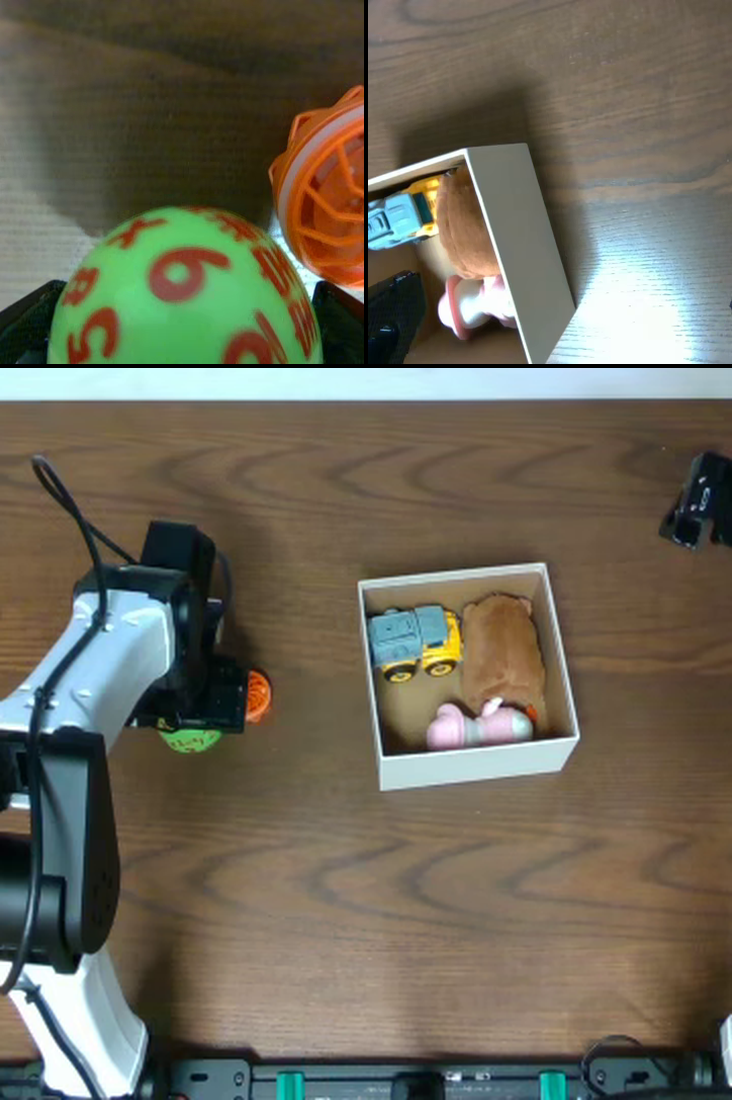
[request] From this vantage point, how far off is the pink toy at [473, 303]? Report lengths in m. Round it.
[reply] 0.34 metres
[request] Guess how far the spot at [595, 270] is from the lens. Report lengths in m. Round it.
[reply] 0.33 metres
[request] is the truck at [397, 218] nearer to camera compared to the plush at [466, 228]
[reply] No
[request] Could you check if the spot at [382, 345] is closer to the camera than 0.11 metres?
[reply] Yes
[request] Check whether the distance from the camera to the box wall at [524, 242] exceeds 0.2 metres.
[reply] Yes
[request] From the camera's viewpoint, is the spot at [402, 50] closer in than the spot at [557, 121]?
[reply] No
